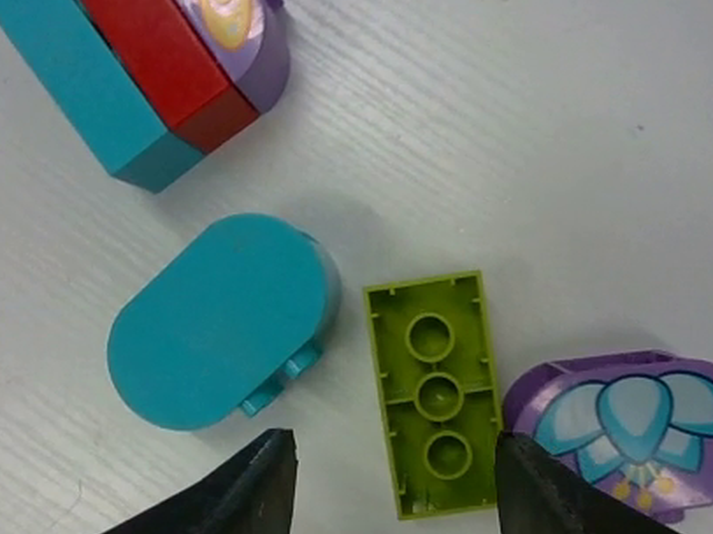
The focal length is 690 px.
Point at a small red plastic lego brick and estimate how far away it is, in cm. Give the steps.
Location: (146, 30)
Edge pixels: (112, 49), (175, 3)
Size in the image = √((175 - 112)² + (49 - 3)²) = 78 px
True size ≈ 1.9 cm
Depth = focal length × true size / size in the image = 690 × 1.9 / 78 = 16.8 cm
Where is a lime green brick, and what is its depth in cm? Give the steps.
Location: (431, 341)
Edge pixels: (421, 279), (456, 512)
Size in the image = √((456 - 421)² + (512 - 279)²) = 236 px
True size ≈ 6.4 cm
Depth = focal length × true size / size in the image = 690 × 6.4 / 236 = 18.7 cm
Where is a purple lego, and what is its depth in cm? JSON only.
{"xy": [657, 425], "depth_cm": 17.2}
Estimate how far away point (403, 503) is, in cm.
18.9
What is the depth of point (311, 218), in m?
0.204
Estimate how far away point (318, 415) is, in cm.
20.8
